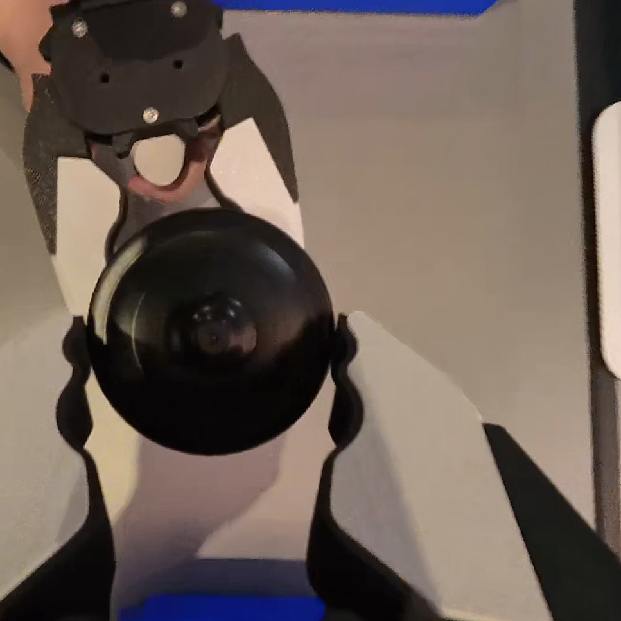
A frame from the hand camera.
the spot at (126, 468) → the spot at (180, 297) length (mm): 273
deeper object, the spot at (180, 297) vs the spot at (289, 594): spot at (289, 594)
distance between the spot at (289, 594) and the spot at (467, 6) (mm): 464
